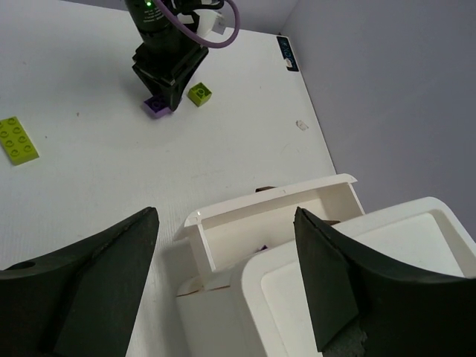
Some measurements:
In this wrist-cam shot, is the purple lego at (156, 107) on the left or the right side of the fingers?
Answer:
left
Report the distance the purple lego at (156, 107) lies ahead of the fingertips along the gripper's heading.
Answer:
33.6 cm
